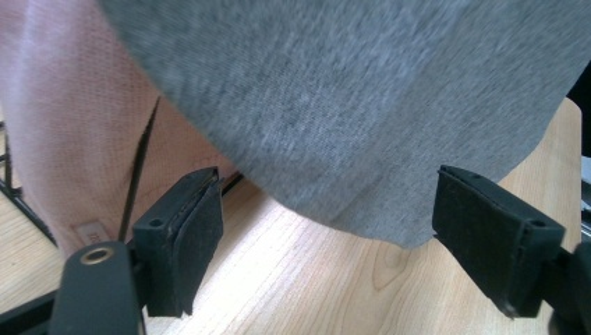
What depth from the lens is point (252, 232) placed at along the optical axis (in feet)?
0.684

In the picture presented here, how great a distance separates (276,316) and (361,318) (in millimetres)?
53

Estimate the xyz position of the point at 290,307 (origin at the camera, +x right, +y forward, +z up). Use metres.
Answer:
(-0.003, 0.183, -0.085)

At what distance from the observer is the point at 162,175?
157 millimetres

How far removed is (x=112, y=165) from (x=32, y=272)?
0.345 feet

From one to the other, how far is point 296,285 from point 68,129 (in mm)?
147

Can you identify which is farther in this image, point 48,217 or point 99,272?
point 48,217

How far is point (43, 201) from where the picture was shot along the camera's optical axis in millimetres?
129

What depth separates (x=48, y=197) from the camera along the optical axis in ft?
0.416

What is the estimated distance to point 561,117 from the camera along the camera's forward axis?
38.3 centimetres

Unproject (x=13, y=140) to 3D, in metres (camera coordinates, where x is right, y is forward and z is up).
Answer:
(-0.105, 0.111, 0.010)

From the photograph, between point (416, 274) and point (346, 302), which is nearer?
point (346, 302)

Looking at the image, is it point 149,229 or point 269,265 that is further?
point 269,265

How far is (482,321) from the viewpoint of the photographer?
0.200 metres

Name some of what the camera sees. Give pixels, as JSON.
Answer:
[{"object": "cloth", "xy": [335, 126]}]

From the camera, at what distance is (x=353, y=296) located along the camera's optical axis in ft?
0.639

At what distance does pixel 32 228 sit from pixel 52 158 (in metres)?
0.106

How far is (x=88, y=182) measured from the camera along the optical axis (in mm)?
125
